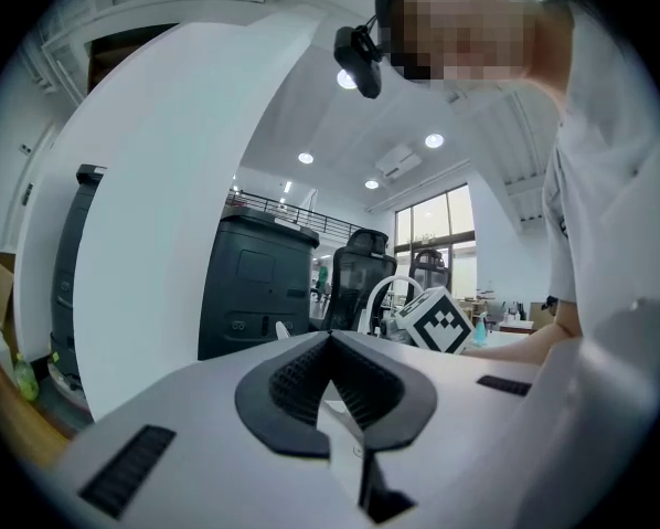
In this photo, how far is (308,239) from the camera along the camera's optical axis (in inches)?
31.97

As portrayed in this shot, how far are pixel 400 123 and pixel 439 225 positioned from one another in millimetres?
3371

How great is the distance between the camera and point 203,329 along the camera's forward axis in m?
0.533

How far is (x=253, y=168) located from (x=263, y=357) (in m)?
7.322

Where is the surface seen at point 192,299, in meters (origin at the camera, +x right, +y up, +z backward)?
(-0.320, -0.086, -0.322)

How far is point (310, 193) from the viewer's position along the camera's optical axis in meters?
6.294

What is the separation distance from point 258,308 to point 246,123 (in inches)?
26.29

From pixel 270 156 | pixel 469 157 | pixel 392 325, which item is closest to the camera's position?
pixel 392 325

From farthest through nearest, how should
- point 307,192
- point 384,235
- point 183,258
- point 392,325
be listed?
point 307,192, point 384,235, point 183,258, point 392,325

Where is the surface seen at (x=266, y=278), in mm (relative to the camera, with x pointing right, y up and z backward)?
(-270, -63, -684)

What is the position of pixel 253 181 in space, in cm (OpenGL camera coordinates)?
(-297.3, 317.4, -564.7)

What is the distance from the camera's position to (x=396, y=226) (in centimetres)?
657.3

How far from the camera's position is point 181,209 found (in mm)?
212

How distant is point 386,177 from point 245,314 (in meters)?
6.237

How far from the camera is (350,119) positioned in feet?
12.175

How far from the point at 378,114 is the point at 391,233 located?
4.404 metres

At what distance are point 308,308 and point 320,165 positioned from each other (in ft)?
19.574

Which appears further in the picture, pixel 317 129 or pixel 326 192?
pixel 326 192

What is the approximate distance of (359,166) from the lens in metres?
5.230

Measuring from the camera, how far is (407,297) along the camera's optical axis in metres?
1.181

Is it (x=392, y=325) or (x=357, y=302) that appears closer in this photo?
(x=392, y=325)

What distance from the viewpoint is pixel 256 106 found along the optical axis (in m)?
0.374

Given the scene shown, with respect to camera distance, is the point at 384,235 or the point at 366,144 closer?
the point at 384,235
